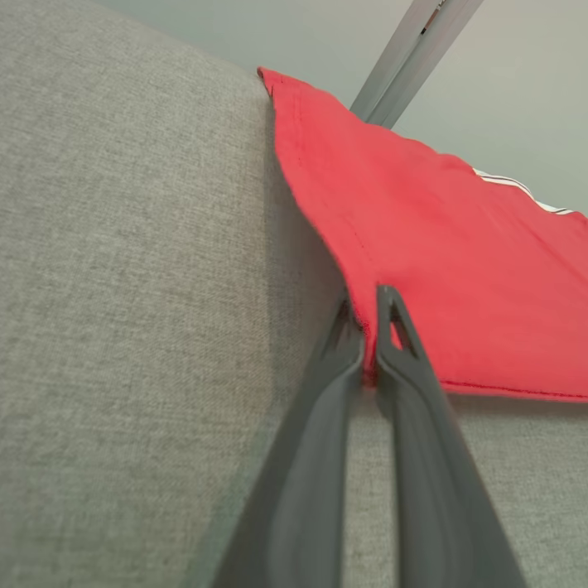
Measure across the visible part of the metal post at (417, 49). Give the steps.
True size ≈ 7.3 cm
Edges: (394, 33), (437, 64)
Apparent size = √((437 − 394)² + (64 − 33)²) = 53 px
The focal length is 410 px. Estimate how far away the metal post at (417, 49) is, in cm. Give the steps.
Depth = focal length × true size / apparent size = 410 × 7.3 / 53 = 56.5 cm
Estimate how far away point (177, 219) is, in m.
0.15
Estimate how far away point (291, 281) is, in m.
0.16
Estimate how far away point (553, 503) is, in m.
0.16
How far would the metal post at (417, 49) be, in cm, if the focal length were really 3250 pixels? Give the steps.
Depth = focal length × true size / apparent size = 3250 × 7.3 / 53 = 447.6 cm
